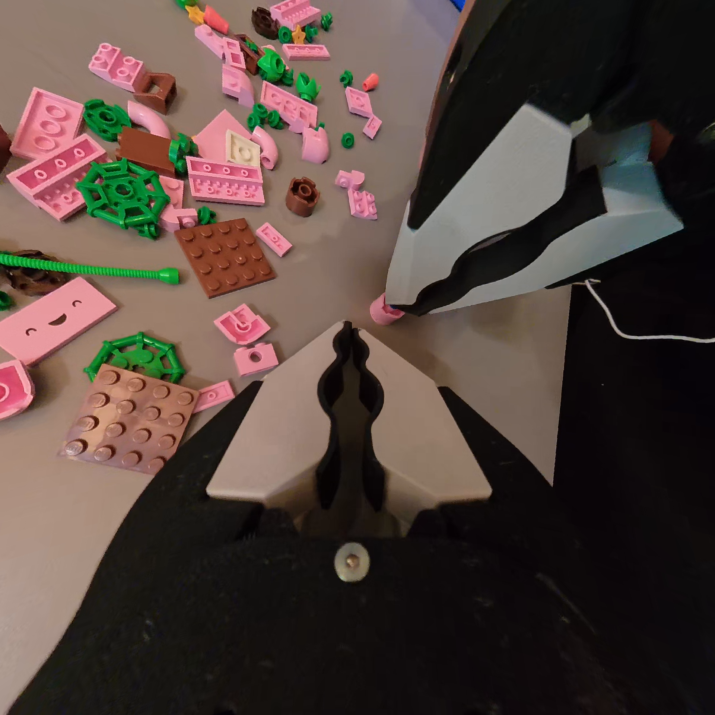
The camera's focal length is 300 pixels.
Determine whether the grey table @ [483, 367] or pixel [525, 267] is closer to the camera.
Pixel [525, 267]
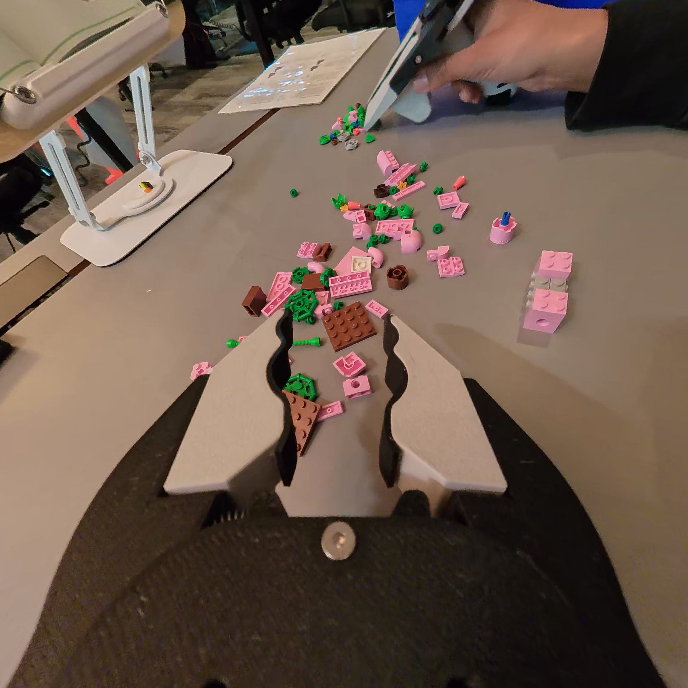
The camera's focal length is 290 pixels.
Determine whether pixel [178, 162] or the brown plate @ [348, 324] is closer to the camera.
The brown plate @ [348, 324]
